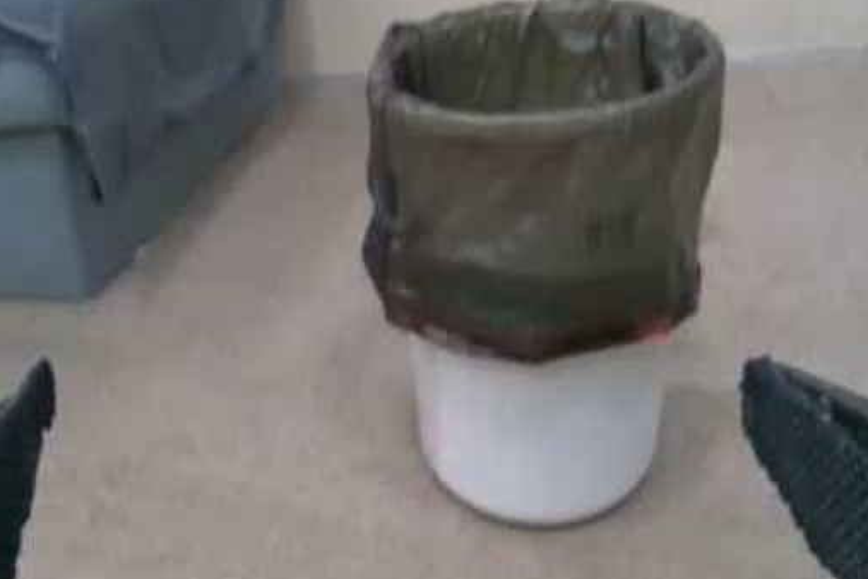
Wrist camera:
Can you tell whether the trash bin is broader than 0.1 m?
Answer: yes
